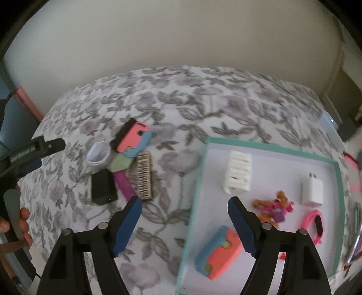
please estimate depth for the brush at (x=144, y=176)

About 8.3 in

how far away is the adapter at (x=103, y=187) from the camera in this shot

About 7.6 in

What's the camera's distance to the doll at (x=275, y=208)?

About 5.6 in

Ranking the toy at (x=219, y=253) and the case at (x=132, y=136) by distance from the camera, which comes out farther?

The case

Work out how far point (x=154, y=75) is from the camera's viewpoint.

About 15.2 in

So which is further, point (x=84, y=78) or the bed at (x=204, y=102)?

Point (x=84, y=78)

